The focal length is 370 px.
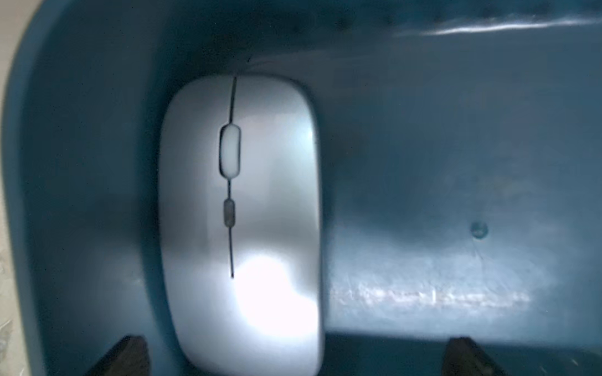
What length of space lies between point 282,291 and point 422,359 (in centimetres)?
6.5

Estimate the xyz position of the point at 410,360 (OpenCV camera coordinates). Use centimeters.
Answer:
(4.1, 6.0, 14.7)

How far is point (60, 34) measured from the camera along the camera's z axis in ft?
0.243

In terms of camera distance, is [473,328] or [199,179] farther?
[473,328]

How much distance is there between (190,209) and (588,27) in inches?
5.25

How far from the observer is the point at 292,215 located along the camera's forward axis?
115 millimetres

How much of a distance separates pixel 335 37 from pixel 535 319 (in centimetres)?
11.6

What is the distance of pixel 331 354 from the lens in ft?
0.499

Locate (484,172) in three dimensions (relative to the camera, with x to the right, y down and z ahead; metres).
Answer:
(0.061, -0.005, 0.125)

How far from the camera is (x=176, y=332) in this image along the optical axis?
0.131 meters

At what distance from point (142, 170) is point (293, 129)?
0.050 meters

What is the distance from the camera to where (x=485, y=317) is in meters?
0.139

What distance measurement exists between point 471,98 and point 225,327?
0.346 feet

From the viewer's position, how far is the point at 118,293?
11.7 centimetres

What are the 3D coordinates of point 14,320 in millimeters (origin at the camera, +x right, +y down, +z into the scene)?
(-131, 56, 177)

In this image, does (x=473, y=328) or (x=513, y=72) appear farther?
(x=473, y=328)

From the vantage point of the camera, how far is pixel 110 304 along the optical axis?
115mm

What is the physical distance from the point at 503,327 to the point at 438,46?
0.315 ft

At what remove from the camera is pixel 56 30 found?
73mm

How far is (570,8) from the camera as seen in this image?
10.7 cm

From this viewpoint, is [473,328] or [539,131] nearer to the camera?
[539,131]
